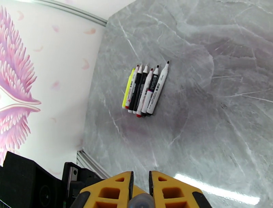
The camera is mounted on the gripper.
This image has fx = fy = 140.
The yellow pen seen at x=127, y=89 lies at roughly 0.422 metres from the camera.
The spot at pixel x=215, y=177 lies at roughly 0.218 metres from the camera.
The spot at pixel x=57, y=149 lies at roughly 0.625 metres from the camera.
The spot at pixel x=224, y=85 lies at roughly 0.235 metres from the camera.
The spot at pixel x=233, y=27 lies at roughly 0.219 metres from the camera.
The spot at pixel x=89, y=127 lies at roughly 0.613 metres from the camera.
